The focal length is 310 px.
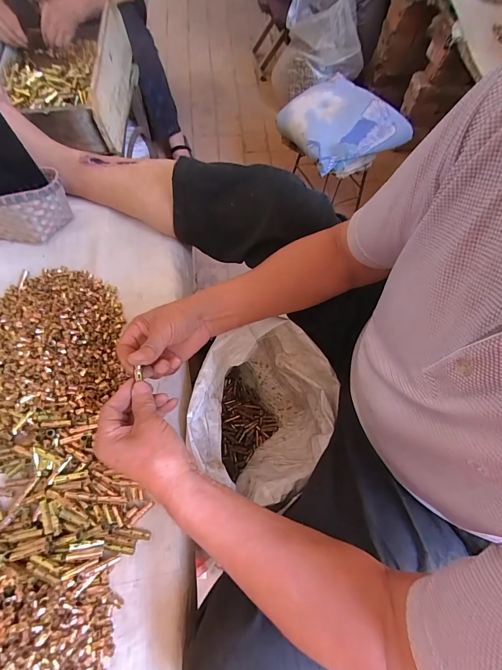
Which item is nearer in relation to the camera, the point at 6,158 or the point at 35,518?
the point at 35,518

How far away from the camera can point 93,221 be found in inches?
22.19

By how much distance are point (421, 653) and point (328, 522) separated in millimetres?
154

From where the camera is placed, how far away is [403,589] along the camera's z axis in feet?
0.903

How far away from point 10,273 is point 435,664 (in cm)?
71.9

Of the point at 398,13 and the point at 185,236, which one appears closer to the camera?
the point at 185,236

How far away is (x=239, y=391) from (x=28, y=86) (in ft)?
3.100

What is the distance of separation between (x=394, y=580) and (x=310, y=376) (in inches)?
13.39

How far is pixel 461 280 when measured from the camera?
9.92 inches

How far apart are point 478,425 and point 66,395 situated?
475mm

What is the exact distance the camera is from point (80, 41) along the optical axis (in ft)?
3.020

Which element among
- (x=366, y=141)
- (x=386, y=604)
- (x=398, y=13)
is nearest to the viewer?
(x=386, y=604)

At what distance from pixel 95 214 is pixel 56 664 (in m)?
0.624

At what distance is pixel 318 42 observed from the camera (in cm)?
139.0

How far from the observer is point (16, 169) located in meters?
0.505

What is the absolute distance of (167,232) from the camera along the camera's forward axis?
55.5cm

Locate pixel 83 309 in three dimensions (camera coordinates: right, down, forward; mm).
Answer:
(-263, -40, 492)

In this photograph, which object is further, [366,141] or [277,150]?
[277,150]

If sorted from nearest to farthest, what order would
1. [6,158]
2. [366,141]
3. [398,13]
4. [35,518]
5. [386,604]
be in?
1. [386,604]
2. [35,518]
3. [6,158]
4. [366,141]
5. [398,13]

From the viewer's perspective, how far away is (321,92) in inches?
45.64

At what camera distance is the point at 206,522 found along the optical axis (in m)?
0.299

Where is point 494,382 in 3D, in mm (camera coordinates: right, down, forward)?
(167, 33, 216)

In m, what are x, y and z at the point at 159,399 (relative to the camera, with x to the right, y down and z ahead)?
(-0.108, 0.075, 0.369)
